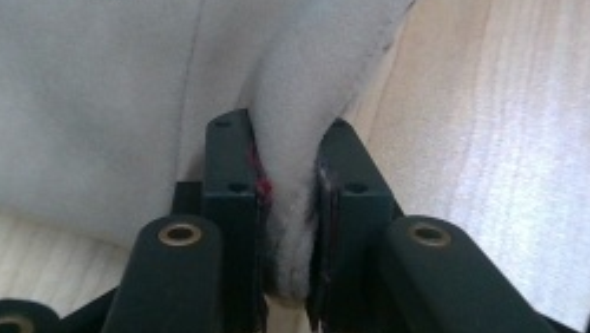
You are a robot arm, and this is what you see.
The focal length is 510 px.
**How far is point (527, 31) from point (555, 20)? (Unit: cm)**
0.8

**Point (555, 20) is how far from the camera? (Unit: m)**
0.137

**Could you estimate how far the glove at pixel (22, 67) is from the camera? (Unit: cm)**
10.2

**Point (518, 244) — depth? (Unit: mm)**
119

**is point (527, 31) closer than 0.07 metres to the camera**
no

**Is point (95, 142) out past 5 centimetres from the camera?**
yes

